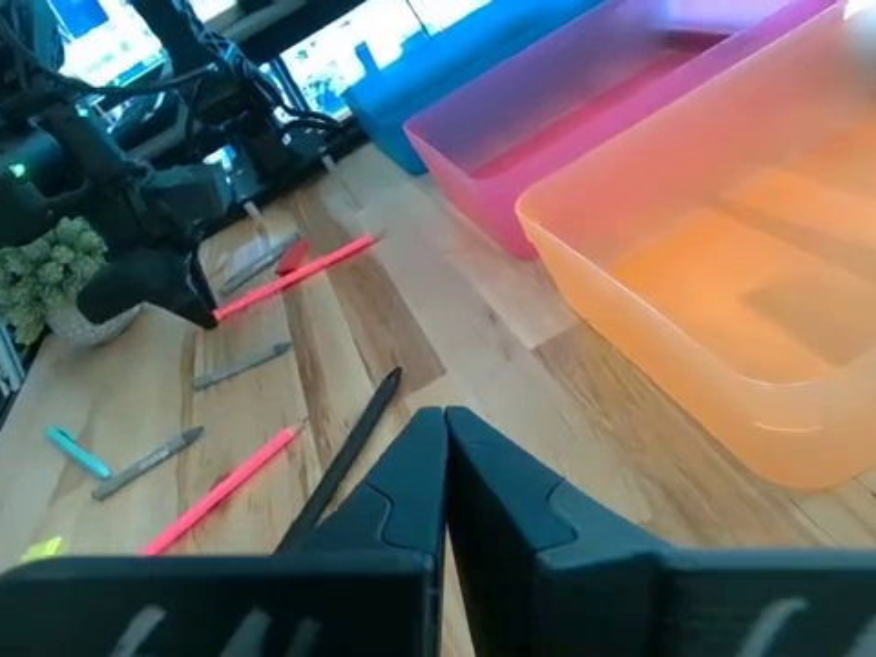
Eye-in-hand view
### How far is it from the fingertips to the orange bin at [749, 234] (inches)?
11.1 inches

